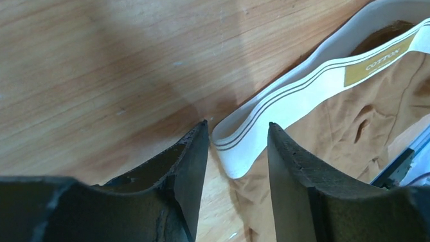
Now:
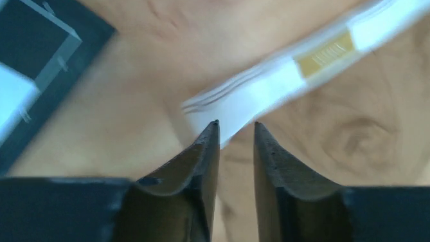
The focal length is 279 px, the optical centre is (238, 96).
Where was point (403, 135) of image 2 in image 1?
hidden
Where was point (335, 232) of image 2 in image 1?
on the gripper
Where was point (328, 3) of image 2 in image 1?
[204, 9]
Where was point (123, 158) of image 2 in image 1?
out of view
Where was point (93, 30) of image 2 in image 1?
out of view
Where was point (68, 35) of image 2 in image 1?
out of view
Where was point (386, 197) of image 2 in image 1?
on the gripper
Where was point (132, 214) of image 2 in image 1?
on the gripper
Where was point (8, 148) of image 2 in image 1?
out of view
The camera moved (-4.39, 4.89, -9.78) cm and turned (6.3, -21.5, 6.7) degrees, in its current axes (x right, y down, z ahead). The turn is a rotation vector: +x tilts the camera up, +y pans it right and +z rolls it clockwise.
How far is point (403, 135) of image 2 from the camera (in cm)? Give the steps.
Match in image 1: hidden, so can't triangulate
Depth by eye ≈ 29.2 cm
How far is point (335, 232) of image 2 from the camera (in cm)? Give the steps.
Match in image 1: it moves with the camera, so can't triangulate
Depth by eye ≈ 4.1 cm
